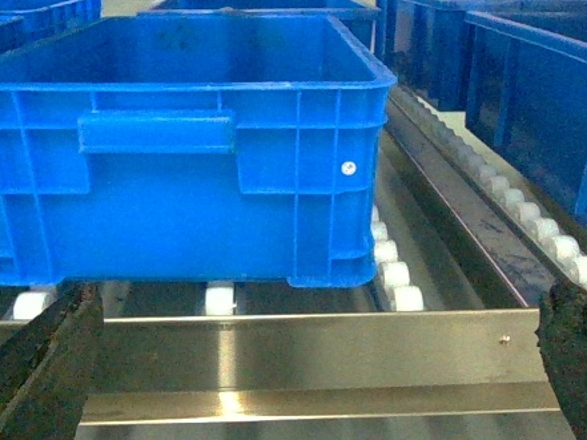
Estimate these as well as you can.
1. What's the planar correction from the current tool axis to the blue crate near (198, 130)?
Left by 5.7 cm, down by 7.5 cm.
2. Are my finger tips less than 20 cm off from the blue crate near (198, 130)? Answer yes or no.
No.
